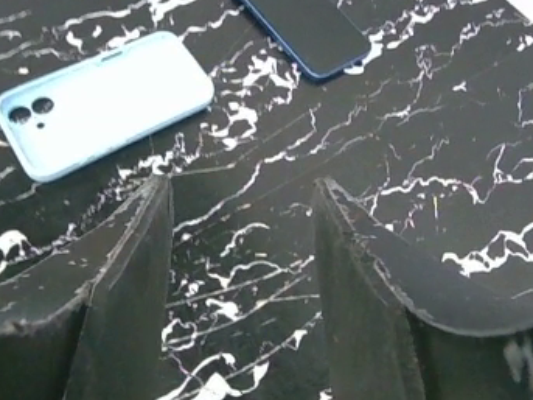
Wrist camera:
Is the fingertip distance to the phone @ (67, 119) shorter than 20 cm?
No
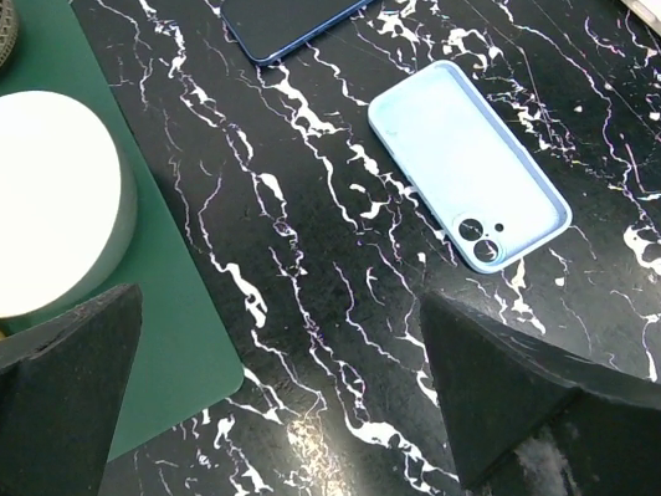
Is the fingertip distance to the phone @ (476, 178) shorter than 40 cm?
Yes
